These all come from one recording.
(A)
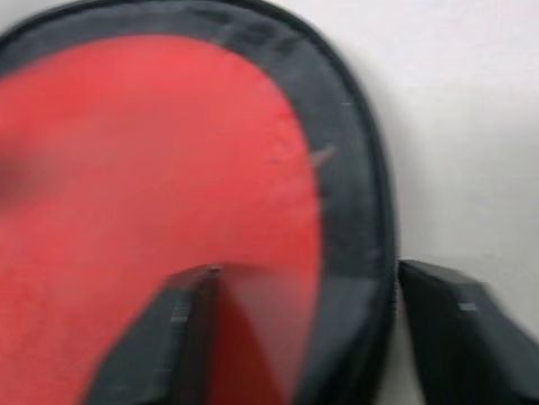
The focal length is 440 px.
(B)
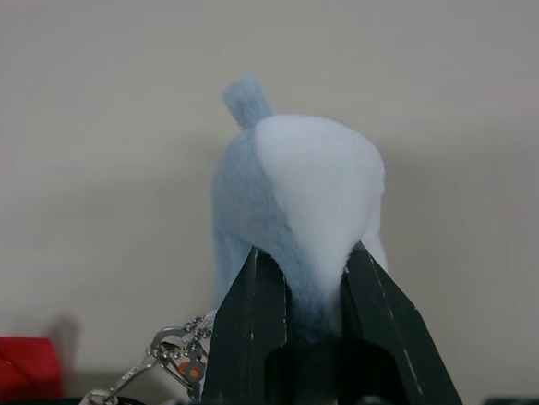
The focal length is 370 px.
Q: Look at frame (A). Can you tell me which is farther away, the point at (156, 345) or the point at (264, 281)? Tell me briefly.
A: Farther: the point at (264, 281)
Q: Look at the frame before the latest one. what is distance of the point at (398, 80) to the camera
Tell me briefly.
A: 14.0 centimetres from the camera.
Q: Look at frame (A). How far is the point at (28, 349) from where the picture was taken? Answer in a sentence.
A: It's roughly 10.2 centimetres from the lens.
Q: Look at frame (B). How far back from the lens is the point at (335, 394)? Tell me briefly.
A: Depth: 7.0 centimetres.
